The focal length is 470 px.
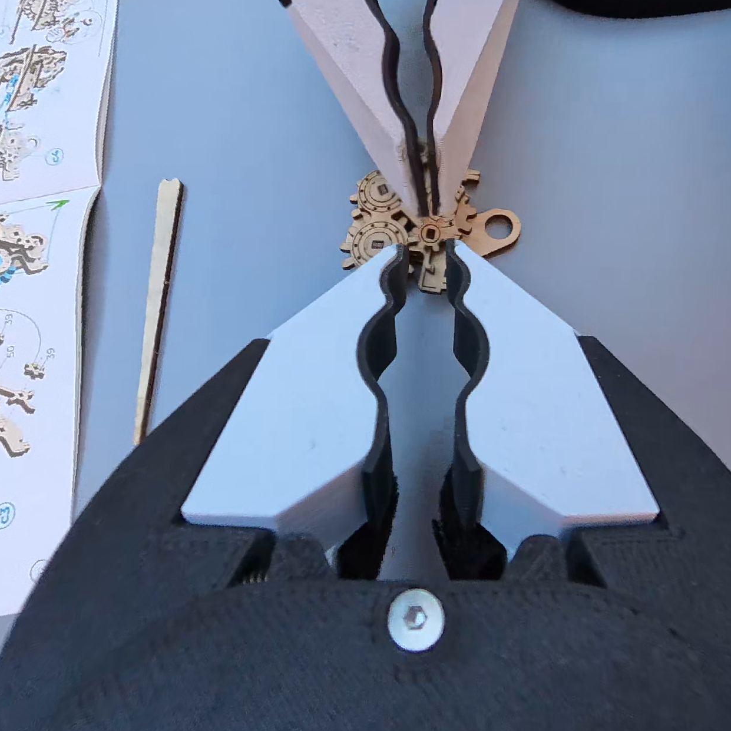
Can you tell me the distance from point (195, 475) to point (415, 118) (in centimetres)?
16.5

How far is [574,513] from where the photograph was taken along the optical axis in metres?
0.065

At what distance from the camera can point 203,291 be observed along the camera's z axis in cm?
18.7

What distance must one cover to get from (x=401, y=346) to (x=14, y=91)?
0.223 meters

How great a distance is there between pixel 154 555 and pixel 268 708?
1.02 inches

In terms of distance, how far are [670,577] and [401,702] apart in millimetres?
34

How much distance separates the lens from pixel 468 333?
0.101 metres

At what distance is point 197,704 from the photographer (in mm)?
53

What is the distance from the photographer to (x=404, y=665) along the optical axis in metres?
0.052

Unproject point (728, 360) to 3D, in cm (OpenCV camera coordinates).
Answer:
(11.8, -0.2, 14.0)

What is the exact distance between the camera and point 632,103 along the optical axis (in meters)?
0.162

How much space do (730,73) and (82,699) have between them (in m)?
0.246

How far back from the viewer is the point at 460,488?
0.079 metres

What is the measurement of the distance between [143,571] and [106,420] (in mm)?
132

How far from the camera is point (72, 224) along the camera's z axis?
199 millimetres

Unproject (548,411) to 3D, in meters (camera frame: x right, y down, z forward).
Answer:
(0.031, 0.007, 0.078)

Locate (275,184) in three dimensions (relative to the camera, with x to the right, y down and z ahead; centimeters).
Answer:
(-3.5, -7.5, 19.0)

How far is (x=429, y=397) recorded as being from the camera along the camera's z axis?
16.0cm
